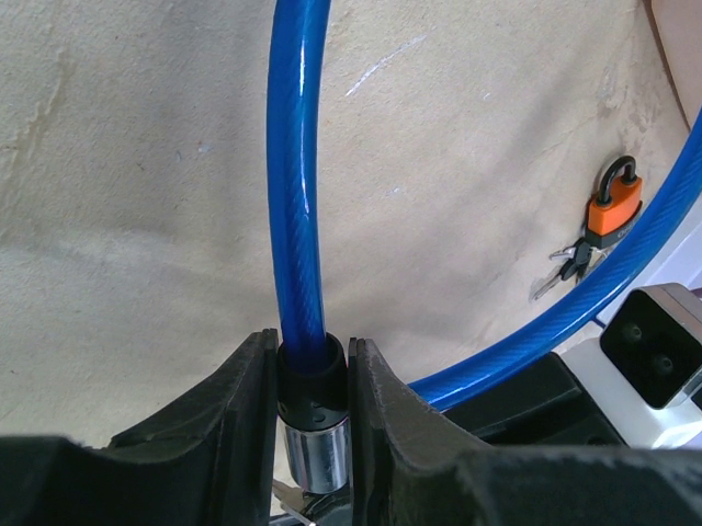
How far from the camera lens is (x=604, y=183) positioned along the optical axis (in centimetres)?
32.7

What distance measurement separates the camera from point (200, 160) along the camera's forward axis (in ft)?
0.471

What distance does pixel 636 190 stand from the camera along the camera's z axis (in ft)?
1.132

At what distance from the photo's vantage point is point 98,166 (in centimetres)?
12.6

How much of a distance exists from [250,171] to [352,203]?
0.052 m

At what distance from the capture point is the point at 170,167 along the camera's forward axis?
139 millimetres

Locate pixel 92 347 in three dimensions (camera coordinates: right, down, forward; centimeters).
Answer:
(-8.9, 2.9, 16.0)

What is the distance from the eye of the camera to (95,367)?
0.543ft

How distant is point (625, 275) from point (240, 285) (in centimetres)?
14.6

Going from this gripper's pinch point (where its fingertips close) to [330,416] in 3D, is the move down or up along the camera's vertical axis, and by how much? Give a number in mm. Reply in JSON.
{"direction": "down", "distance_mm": 20}

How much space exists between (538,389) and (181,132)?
17.8 cm

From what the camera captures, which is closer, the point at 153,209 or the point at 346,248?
the point at 153,209

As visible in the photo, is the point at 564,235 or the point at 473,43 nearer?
the point at 473,43

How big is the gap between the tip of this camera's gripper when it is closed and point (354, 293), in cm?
9.0

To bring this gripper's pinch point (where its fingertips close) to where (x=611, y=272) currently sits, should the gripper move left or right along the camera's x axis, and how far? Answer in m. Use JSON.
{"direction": "right", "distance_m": 0.108}

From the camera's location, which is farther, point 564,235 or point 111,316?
point 564,235

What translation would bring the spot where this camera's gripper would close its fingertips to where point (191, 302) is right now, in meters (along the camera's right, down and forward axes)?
(-0.049, -0.011, 0.027)

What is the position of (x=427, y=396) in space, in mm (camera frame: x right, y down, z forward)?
(26, 45, 160)

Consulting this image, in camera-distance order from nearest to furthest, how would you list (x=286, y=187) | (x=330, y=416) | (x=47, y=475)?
(x=47, y=475) → (x=286, y=187) → (x=330, y=416)

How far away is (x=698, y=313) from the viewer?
7.98 inches

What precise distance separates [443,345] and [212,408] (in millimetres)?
279

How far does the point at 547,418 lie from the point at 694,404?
0.063 meters

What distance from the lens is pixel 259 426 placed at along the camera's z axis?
10.4cm

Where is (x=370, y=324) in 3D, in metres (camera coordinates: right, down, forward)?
(0.010, 0.035, 0.263)

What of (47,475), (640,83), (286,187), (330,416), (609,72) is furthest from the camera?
(640,83)

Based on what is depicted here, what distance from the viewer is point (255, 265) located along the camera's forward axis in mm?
184

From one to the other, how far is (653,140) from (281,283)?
0.353 m
